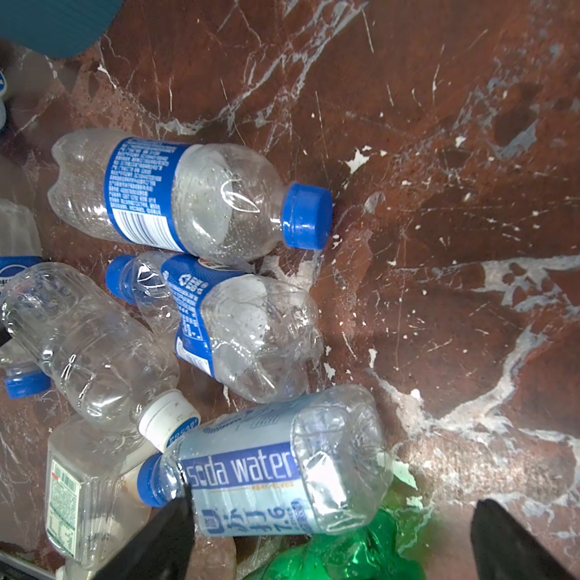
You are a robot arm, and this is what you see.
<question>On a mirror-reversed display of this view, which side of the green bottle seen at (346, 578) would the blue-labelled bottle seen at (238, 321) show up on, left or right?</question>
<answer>right</answer>
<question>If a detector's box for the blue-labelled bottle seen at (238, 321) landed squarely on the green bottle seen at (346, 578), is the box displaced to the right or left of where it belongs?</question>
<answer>right</answer>
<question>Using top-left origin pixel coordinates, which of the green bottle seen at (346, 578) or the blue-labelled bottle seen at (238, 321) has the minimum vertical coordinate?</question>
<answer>the blue-labelled bottle</answer>
